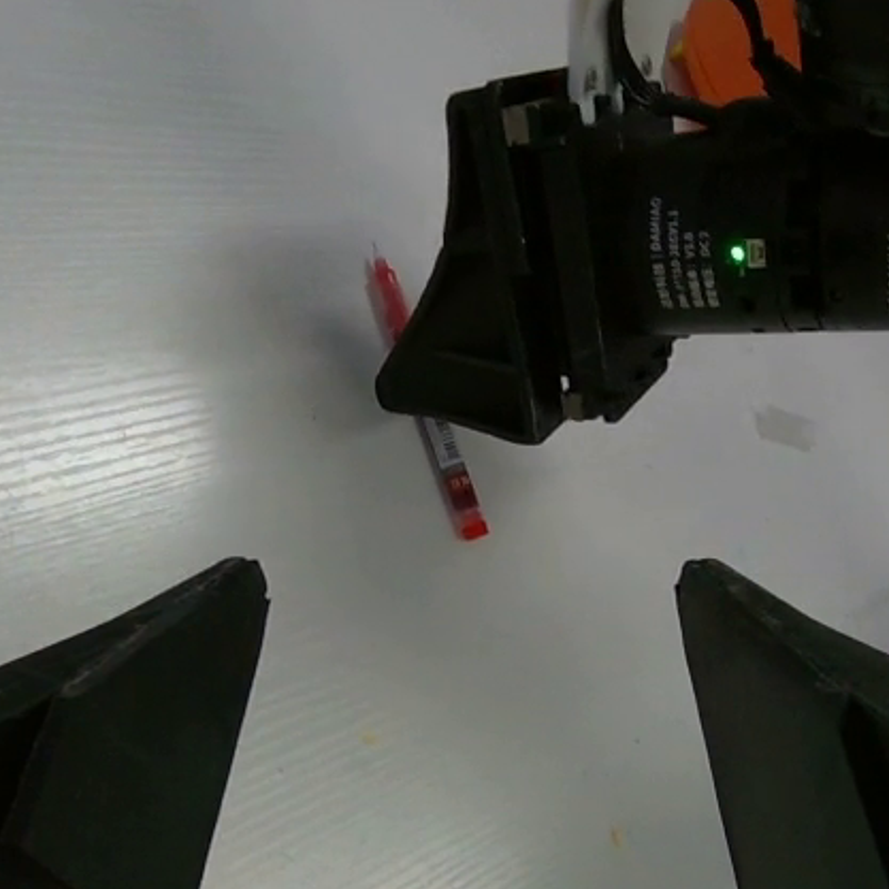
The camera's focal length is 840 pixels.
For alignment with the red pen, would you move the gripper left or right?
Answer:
Left
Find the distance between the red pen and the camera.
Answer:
Approximately 31.3 cm
